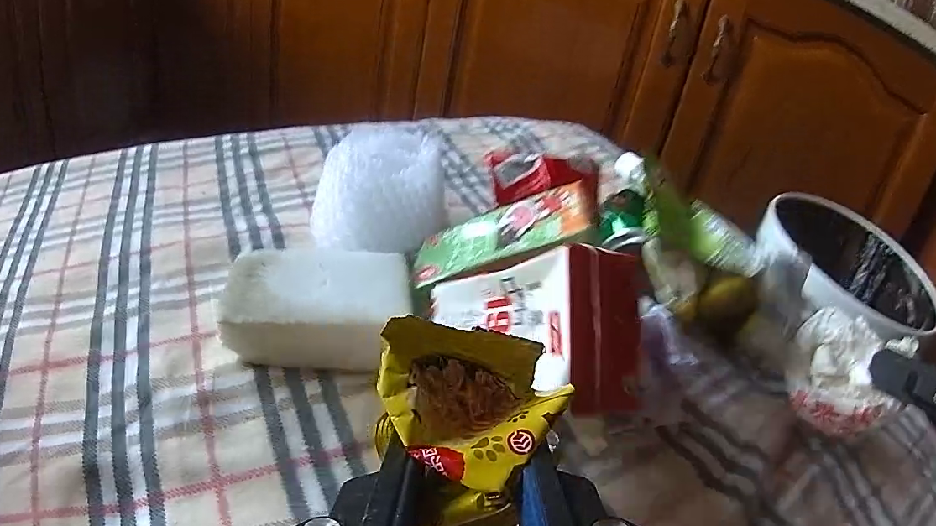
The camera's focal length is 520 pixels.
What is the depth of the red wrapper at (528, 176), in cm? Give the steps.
True span ≈ 6.5 cm
Edges: (491, 177), (598, 175)
Apparent span = sqrt((598 - 491)^2 + (177 - 175)^2) = 107 px
Distance from the camera = focal length * true span / apparent span = 520 * 6.5 / 107 = 31.6 cm
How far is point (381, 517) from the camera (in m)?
0.082
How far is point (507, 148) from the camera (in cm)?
41.7
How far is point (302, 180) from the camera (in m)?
0.333
